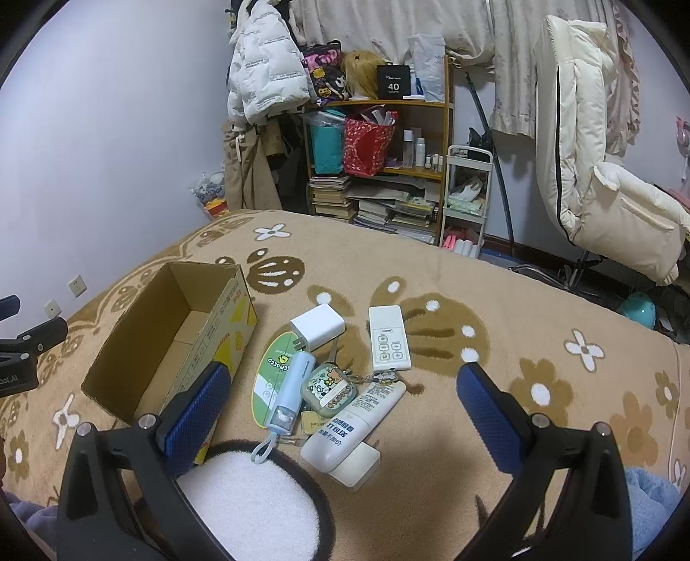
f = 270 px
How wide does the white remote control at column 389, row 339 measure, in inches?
Probably around 1.9 inches.
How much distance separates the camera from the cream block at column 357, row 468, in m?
The camera is 0.211 metres from the cream block at column 357, row 468.
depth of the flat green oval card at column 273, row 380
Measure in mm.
That's 314 millimetres.
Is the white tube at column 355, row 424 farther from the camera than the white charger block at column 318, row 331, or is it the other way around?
The white charger block sits farther back.
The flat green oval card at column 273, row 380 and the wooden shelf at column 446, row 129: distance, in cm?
It comes to 105.8 centimetres.
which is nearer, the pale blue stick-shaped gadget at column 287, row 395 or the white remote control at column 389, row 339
The pale blue stick-shaped gadget is closer to the camera.
